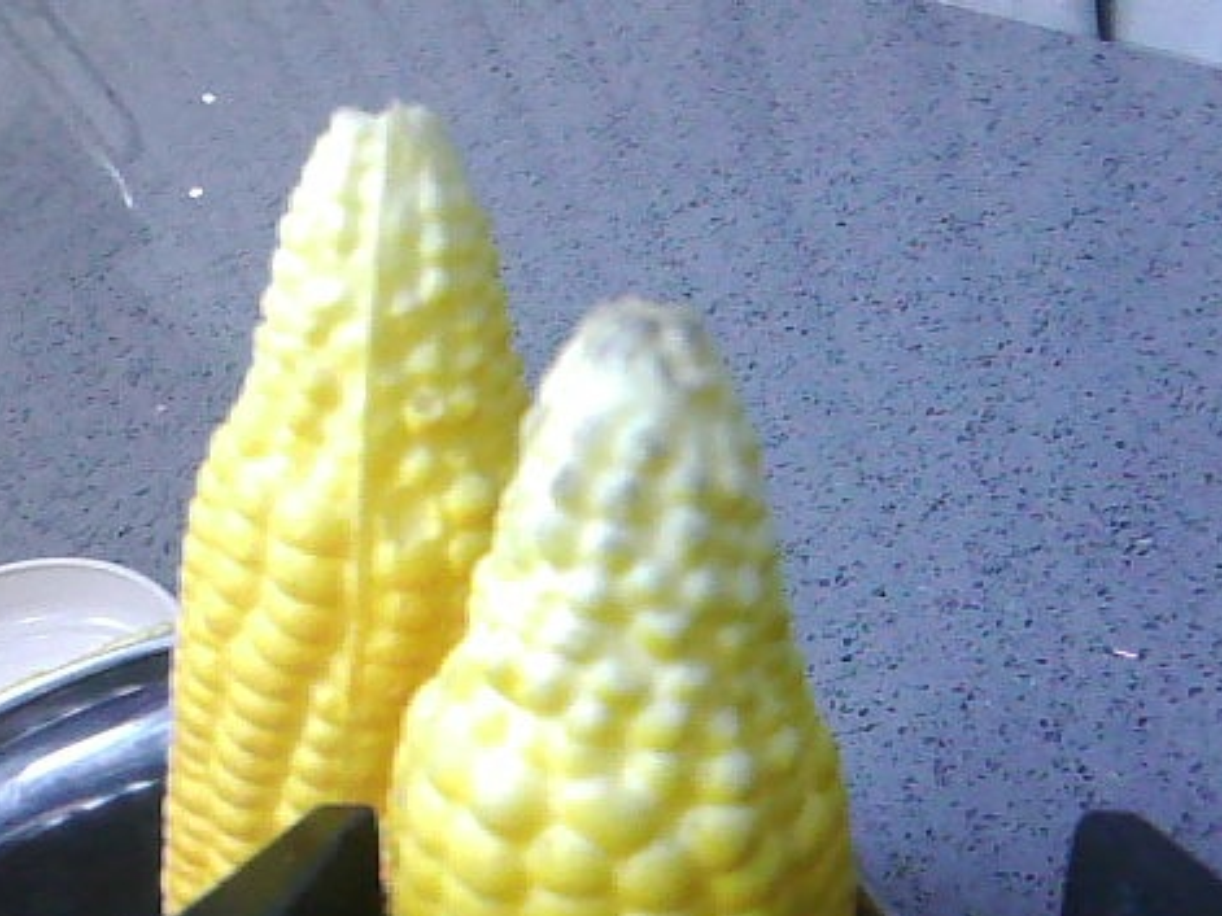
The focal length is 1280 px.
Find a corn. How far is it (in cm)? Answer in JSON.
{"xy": [618, 857], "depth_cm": 9.6}
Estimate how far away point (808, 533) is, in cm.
37.1
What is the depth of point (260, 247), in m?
0.553
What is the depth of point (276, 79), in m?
0.649
